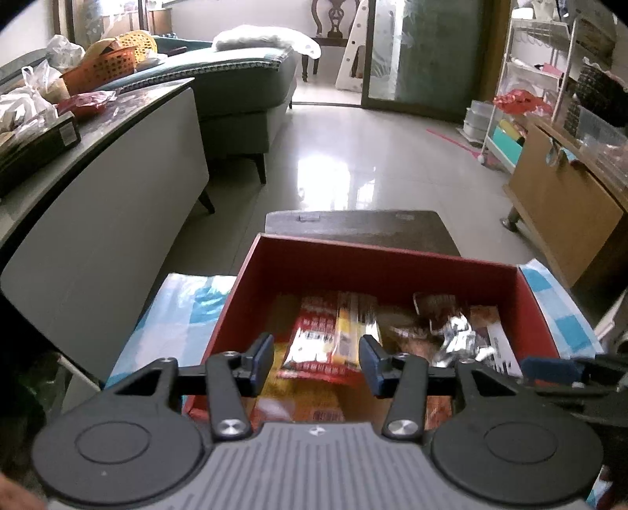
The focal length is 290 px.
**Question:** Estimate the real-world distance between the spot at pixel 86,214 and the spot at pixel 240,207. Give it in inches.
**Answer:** ~21.1 in

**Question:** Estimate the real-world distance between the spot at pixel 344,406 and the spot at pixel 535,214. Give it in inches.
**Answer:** ~28.9 in

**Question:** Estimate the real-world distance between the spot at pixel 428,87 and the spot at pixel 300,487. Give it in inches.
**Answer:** ~75.1 in

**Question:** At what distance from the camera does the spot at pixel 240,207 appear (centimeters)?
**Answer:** ~81.5 cm

